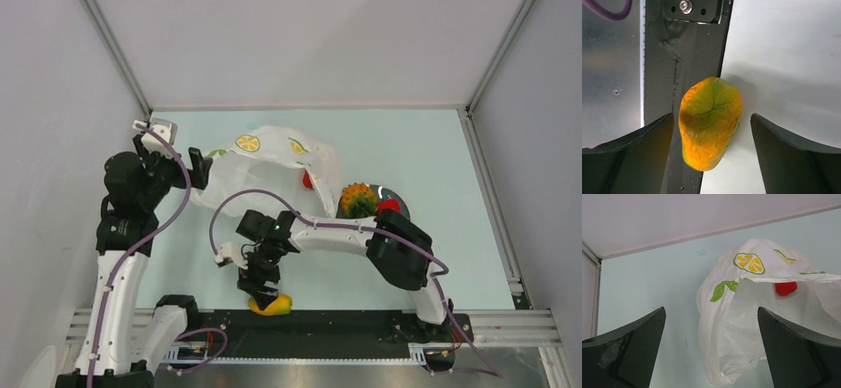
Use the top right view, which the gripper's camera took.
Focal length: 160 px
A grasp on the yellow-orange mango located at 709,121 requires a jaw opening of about 2.2 in.
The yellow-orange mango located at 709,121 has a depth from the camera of 5.4 in.
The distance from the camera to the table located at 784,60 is 5.8 in.
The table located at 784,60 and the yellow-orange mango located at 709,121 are 3.6 in apart.
